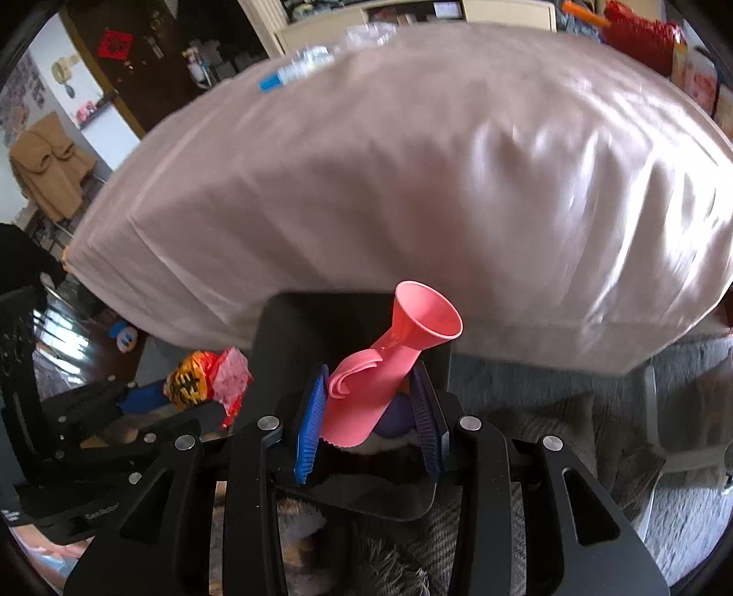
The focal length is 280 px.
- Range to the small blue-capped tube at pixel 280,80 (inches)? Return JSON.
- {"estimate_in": 9.3}
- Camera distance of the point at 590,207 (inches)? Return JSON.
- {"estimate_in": 4.5}
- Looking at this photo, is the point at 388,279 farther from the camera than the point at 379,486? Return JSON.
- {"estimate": true}
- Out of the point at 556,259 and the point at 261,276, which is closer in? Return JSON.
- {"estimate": "point at 556,259"}
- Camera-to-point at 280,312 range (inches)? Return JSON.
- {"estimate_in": 11.0}
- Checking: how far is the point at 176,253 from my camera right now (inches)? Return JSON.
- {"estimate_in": 9.0}
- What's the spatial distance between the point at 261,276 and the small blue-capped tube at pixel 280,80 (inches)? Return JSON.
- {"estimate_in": 8.9}
